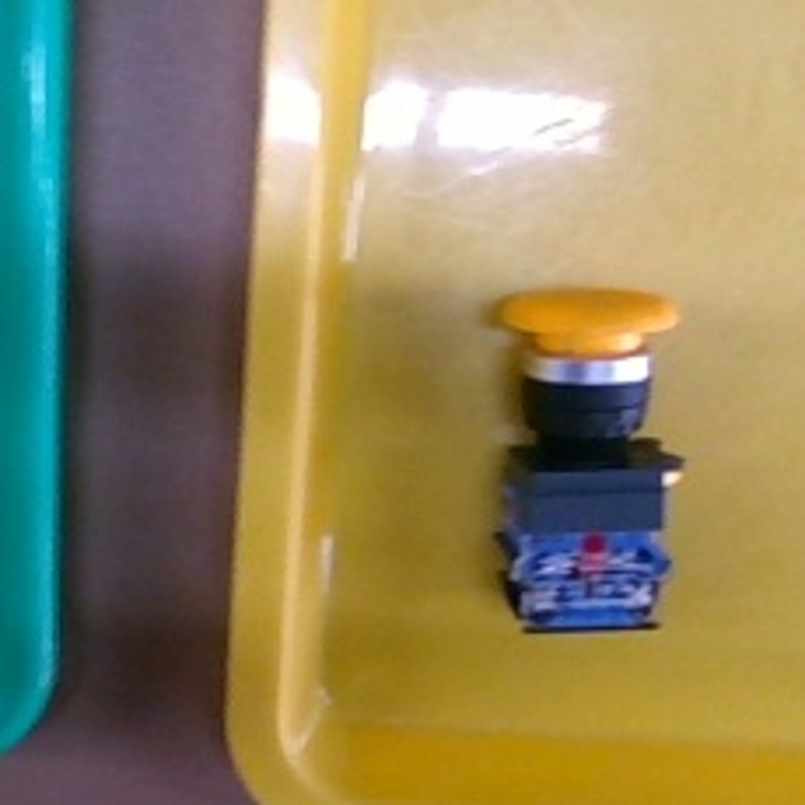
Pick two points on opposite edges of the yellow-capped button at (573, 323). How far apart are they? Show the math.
Actual size ~ 3.8 cm
Edges: (502, 323), (673, 323)
Size in pixels = 673 - 502 = 171 px
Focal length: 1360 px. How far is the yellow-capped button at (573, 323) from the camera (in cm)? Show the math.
Distance = focal length * actual size / size in pixels = 1360 * 3.8 / 171 = 30.2 cm
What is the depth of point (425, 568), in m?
0.345
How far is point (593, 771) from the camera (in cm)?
34.7
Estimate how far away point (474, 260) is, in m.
0.327
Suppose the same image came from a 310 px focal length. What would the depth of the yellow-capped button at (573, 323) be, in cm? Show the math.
Distance = focal length * actual size / size in pixels = 310 * 3.8 / 171 = 6.9 cm
